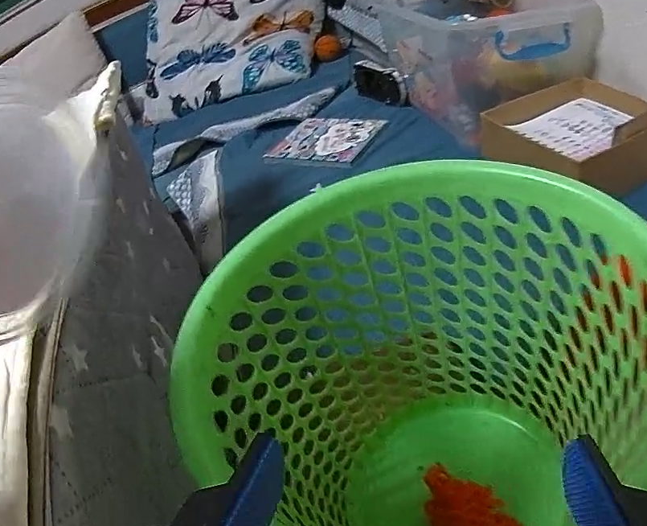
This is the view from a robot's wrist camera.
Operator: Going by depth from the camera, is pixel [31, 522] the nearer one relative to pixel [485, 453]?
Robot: Yes
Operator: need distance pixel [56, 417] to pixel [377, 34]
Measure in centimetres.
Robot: 123.2
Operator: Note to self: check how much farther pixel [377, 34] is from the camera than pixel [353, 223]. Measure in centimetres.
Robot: 88.3
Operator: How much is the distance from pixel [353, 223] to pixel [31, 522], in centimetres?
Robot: 25.7
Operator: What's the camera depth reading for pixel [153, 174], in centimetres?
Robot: 117.4
